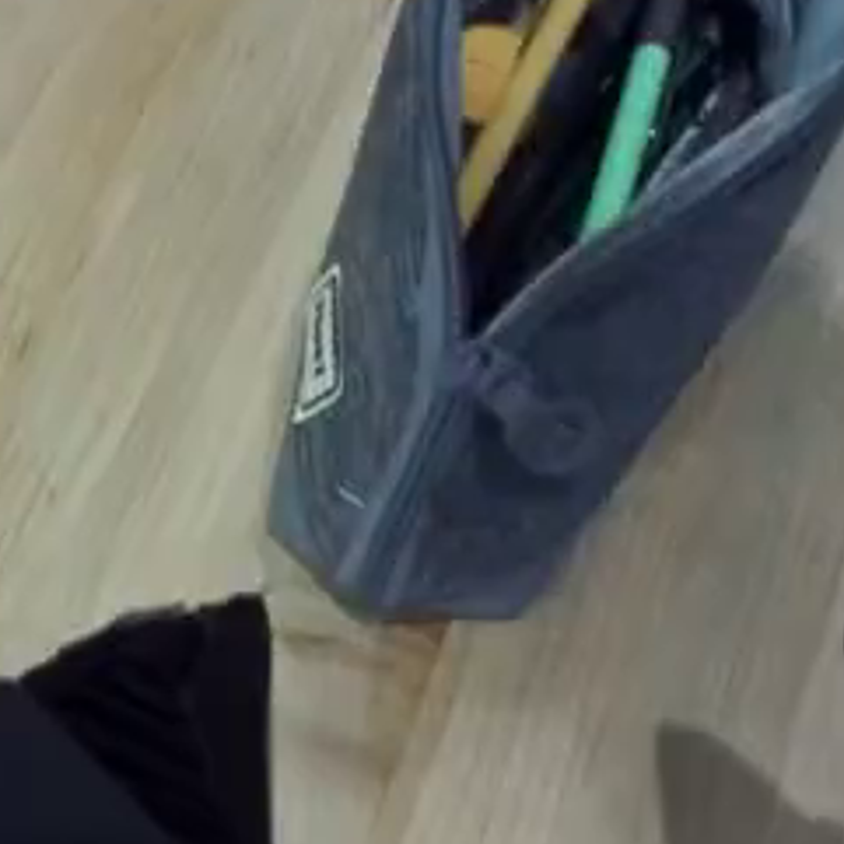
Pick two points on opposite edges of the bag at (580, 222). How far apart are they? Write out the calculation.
True size ≈ 10.2 cm
Endpoints: (372, 106), (736, 310)
Apparent size = √((736 - 372)² + (310 - 106)²) = 417 px
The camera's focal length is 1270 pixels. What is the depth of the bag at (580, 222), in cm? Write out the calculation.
Distance from the camera = focal length · true size / apparent size = 1270 · 10.2 / 417 = 31.1 cm
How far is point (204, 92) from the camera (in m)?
0.405
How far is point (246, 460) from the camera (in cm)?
36.1
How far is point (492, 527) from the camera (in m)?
0.306
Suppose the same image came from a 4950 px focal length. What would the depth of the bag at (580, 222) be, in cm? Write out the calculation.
Distance from the camera = focal length · true size / apparent size = 4950 · 10.2 / 417 = 121.1 cm
